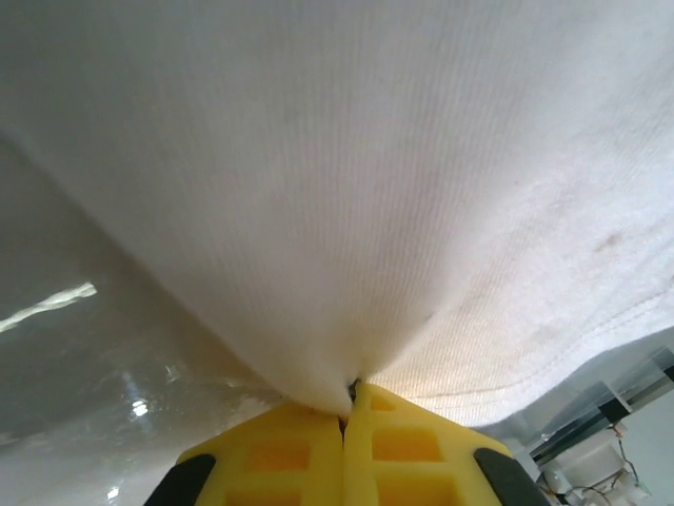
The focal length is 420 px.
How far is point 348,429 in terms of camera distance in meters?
0.07

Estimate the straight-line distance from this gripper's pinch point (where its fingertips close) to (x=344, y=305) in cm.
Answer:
2.4

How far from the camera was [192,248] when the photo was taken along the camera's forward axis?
0.263 ft

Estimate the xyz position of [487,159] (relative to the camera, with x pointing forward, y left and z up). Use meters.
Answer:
(0.095, -0.035, 0.021)

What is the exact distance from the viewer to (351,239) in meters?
0.09

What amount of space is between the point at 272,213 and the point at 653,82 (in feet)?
0.32

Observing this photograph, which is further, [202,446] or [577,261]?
[577,261]

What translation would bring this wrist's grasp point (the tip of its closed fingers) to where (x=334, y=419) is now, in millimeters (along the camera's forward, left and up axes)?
(-19, 2, 5)

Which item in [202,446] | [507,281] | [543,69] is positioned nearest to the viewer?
[202,446]

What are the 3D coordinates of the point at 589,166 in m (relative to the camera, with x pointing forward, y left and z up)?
(0.117, -0.072, 0.025)

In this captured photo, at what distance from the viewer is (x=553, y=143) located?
4.13 inches

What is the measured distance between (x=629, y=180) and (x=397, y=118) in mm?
90

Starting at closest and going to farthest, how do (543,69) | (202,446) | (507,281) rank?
1. (202,446)
2. (543,69)
3. (507,281)

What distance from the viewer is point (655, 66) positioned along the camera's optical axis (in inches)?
3.79

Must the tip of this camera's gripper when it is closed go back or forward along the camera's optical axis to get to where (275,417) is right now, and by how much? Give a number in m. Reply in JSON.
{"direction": "back", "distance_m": 0.019}

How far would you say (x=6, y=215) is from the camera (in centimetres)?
6.5

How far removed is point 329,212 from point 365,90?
0.03 m

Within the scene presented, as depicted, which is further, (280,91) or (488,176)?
(488,176)

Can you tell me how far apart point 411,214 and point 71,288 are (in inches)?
2.76

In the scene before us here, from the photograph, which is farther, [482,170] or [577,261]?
[577,261]

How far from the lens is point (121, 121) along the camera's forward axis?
65mm

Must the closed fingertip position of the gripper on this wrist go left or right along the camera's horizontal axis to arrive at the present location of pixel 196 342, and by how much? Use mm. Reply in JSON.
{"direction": "left", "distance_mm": 33}

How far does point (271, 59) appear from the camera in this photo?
68 mm

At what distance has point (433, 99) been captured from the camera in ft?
0.27

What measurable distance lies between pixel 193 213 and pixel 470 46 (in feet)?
0.20

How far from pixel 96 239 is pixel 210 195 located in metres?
0.02

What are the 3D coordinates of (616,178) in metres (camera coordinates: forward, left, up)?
(0.124, -0.084, 0.022)
